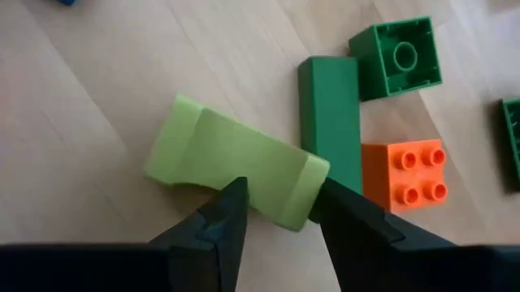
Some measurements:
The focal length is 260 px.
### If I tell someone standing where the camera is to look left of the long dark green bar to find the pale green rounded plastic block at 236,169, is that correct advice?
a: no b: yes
b: yes

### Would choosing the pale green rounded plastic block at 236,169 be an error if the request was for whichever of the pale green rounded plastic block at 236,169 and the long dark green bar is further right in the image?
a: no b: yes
b: yes

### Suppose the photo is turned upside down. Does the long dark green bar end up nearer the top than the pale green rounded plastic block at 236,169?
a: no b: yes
a: no

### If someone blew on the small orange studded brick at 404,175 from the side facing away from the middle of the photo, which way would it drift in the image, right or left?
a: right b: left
b: left

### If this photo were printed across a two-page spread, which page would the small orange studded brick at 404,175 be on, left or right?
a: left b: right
b: right

